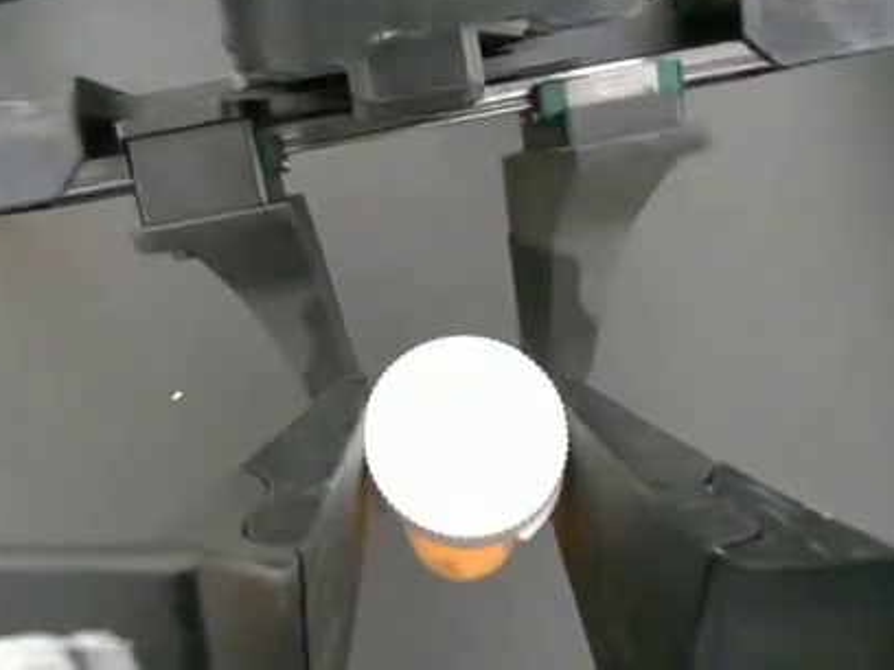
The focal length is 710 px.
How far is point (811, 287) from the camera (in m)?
0.257
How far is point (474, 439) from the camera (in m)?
0.087
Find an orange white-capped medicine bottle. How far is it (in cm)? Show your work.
Position in the image: (463, 414)
Opposite edges: (387, 501), (560, 394)
Size in pixels = √((560 − 387)² + (501 − 394)²) = 203 px
Real size ≈ 2.6 cm
Depth = focal length × real size / size in pixels = 710 × 2.6 / 203 = 9.1 cm
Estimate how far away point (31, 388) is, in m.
0.249
